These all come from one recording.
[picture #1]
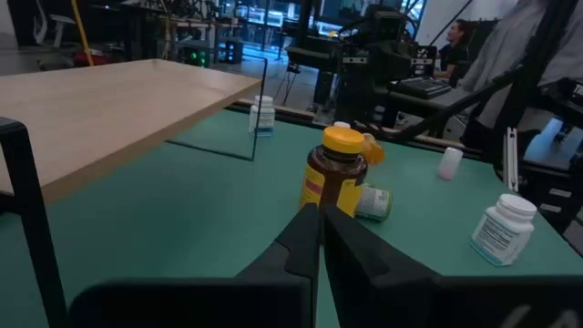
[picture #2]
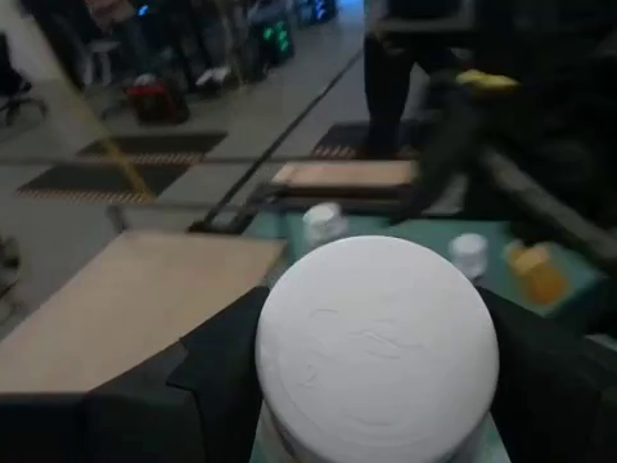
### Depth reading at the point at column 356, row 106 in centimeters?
349.3 centimeters

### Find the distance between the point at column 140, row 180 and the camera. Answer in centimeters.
318.3 centimeters

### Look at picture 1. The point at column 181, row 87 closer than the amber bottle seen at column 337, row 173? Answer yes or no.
no

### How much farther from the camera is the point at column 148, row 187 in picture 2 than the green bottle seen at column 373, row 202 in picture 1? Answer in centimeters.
266.2 centimeters

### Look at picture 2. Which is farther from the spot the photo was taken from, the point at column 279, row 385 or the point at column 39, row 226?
the point at column 39, row 226

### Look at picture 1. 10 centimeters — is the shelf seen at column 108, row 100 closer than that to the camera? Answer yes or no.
no

